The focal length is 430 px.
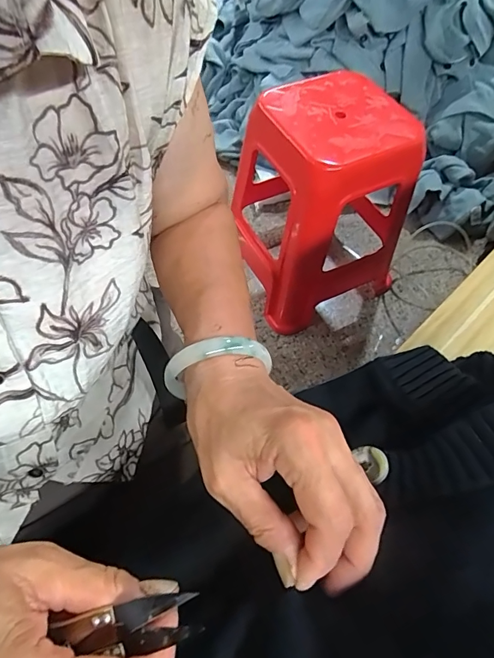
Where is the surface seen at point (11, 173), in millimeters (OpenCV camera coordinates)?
(-105, -69, 191)

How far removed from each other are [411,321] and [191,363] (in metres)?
1.140

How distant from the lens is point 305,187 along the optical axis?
2.974 feet

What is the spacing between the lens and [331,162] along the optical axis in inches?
34.28

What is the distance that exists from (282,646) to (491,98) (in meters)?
1.772

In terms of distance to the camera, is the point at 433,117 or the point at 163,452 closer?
the point at 163,452

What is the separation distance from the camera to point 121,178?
23.8cm

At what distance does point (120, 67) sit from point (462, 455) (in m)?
0.275

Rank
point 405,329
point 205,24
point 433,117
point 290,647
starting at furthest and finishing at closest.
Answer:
point 433,117
point 405,329
point 205,24
point 290,647

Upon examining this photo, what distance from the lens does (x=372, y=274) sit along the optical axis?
1287 mm

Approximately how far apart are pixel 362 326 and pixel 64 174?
1.126 metres

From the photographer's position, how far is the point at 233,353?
0.860ft

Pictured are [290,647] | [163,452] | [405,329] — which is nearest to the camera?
[290,647]

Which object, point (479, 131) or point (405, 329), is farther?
point (479, 131)

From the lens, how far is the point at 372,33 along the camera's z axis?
131.2 centimetres

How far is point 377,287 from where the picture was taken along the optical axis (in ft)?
4.404

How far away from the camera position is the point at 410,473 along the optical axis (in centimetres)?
25.5

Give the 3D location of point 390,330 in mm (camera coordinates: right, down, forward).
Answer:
(421, 4, 1261)

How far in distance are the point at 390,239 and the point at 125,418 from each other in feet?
3.377

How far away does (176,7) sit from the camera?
8.82 inches

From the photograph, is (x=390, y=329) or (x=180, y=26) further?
(x=390, y=329)

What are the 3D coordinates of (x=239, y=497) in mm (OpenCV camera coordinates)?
(-4, 85, 217)

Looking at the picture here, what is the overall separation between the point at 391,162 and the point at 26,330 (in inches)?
36.28
